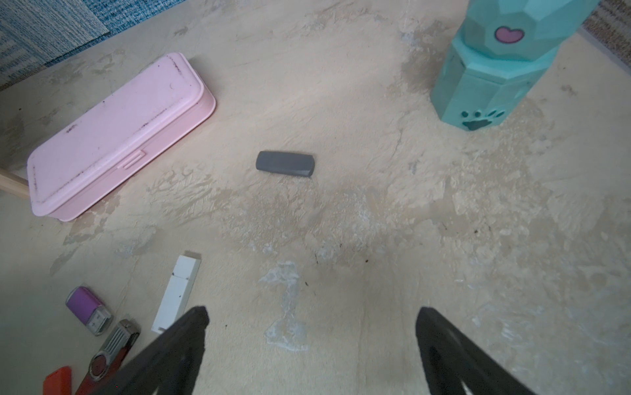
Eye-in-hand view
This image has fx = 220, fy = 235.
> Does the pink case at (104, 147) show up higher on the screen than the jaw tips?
Yes.
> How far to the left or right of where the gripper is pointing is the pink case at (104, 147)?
Roughly 213 millimeters left for the pink case at (104, 147).
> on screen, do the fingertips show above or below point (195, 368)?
In the shot, the fingertips are above point (195, 368).
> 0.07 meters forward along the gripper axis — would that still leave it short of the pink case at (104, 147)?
yes
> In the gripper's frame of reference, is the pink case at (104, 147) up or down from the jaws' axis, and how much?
For the arm to point straight at the pink case at (104, 147), its up/down shift in the gripper's frame is 29 millimeters up.
